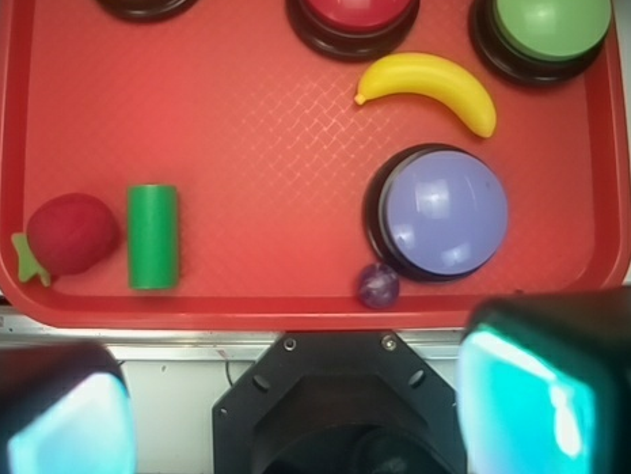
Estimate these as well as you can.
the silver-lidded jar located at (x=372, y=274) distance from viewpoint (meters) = No silver-lidded jar in this image.
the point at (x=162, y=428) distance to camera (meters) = 0.28
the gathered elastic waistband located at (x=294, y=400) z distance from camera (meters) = Not in view.
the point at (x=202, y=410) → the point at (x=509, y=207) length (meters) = 0.24
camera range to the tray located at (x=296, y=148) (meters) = 0.29
